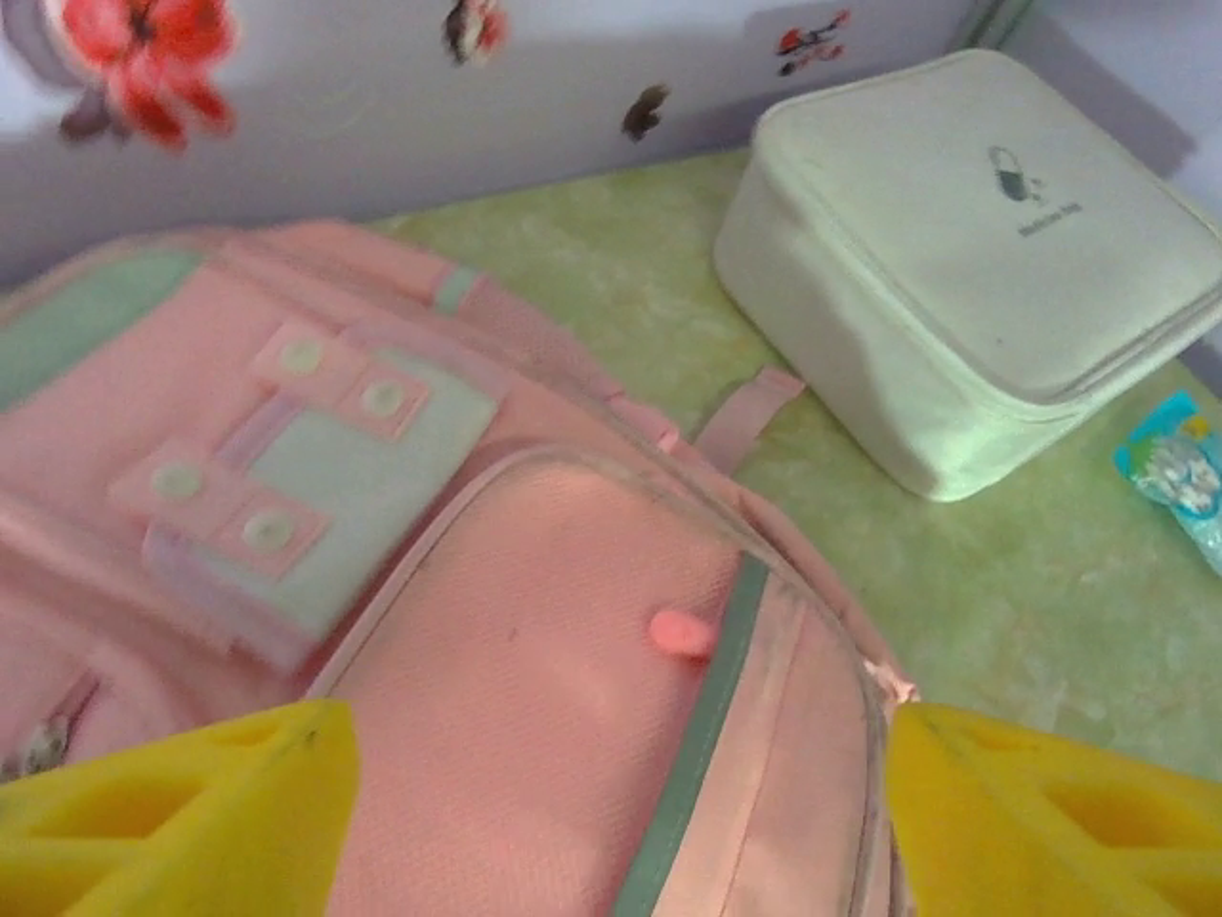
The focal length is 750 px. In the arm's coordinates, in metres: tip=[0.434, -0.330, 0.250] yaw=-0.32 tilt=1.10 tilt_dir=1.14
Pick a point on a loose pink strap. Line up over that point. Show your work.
Loose pink strap: pixel (749, 409)
Spot straight below the gripper: (514, 824)
Offset right in the picture ≈ 0.121 m
Offset up in the picture ≈ 0.227 m
Picture right, in the arm's axes = (cos(yaw), sin(yaw)) = (cos(-0.32), sin(-0.32)) = (0.949, -0.315)
Picture up, in the arm's axes = (-sin(yaw), cos(yaw)) = (0.315, 0.949)
Move = offset right * picture right + offset up * picture up = 0.121 * (0.949, -0.315) + 0.227 * (0.315, 0.949) = (0.186, 0.177) m
Target = tip + move = (0.434, -0.330) + (0.186, 0.177) = (0.620, -0.153) m
Length of the move = sqrt(0.186^2 + 0.177^2) = 0.257 m
Lined up to begin with (within 0.02 m)? 0.257 >= 0.02, so no
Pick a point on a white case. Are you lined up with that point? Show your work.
White case: pixel (974, 251)
Spot straight below the gripper: (514, 824)
Offset right in the picture ≈ 0.213 m
Offset up in the picture ≈ 0.277 m
Picture right, in the arm's axes = (cos(yaw), sin(yaw)) = (cos(-0.32), sin(-0.32)) = (0.949, -0.315)
Picture up, in the arm's axes = (-sin(yaw), cos(yaw)) = (0.315, 0.949)
Move = offset right * picture right + offset up * picture up = 0.213 * (0.949, -0.315) + 0.277 * (0.315, 0.949) = (0.289, 0.196) m
Target = tip + move = (0.434, -0.330) + (0.289, 0.196) = (0.723, -0.134) m
Length of the move = sqrt(0.289^2 + 0.196^2) = 0.349 m
Lined up (within 0.02 m)? 0.349 >= 0.02, so no
